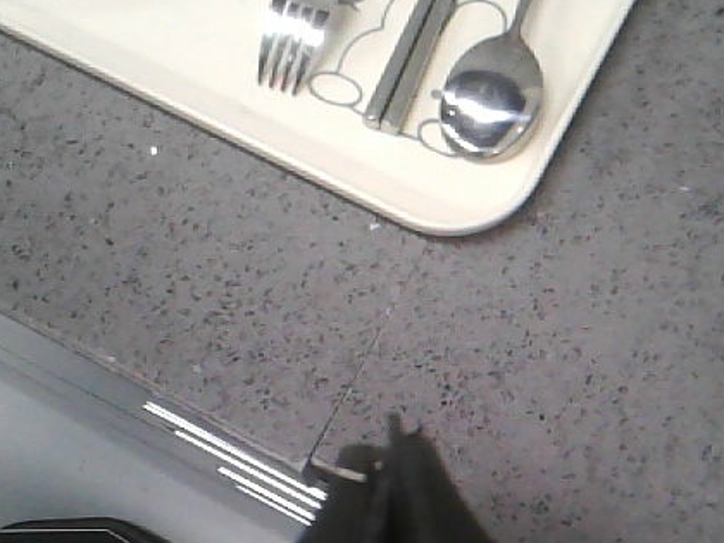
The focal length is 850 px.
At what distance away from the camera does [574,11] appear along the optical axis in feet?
1.097

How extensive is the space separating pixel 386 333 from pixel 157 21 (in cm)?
15.8

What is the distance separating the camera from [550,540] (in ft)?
0.856

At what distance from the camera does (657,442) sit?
0.271 meters

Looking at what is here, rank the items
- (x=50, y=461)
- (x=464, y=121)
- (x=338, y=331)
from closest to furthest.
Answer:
(x=338, y=331) < (x=464, y=121) < (x=50, y=461)

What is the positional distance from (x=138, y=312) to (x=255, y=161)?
0.231ft

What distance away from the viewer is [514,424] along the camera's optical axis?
275mm

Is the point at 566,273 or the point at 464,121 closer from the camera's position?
the point at 566,273

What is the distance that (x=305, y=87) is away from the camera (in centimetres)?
32.6

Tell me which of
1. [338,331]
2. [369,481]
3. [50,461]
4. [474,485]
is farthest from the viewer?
[50,461]

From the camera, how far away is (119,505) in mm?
1184

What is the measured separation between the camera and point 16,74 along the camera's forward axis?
33.3 centimetres

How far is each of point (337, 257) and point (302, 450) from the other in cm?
6.9

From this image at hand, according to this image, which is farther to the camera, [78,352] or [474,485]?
[78,352]

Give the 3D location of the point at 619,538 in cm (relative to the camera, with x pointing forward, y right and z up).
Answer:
(26.0, 7.9, -8.2)

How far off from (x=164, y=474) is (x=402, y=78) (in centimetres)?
98.8

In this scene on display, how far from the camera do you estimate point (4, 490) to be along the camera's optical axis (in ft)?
3.923

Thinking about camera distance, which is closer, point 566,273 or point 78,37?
point 566,273

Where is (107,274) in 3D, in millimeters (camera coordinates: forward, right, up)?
(300, -89, -1)

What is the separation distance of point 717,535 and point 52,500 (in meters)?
1.100

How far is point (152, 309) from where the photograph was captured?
294 millimetres

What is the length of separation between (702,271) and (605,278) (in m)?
0.033

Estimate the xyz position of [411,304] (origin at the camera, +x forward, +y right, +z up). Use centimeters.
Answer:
(29.3, 1.7, -1.1)
